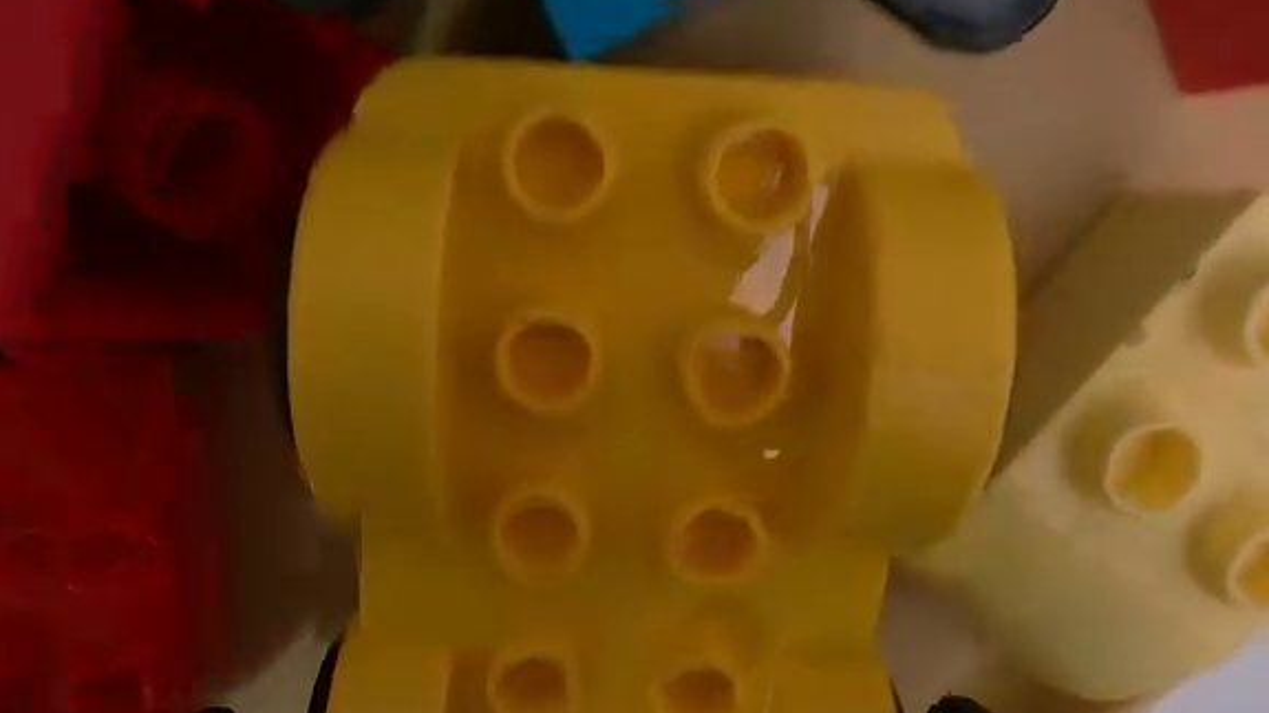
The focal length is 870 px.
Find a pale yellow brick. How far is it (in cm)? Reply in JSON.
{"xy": [1148, 442], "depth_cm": 7.7}
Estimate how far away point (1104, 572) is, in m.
0.081
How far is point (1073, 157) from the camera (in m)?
0.089
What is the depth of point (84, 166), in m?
0.062
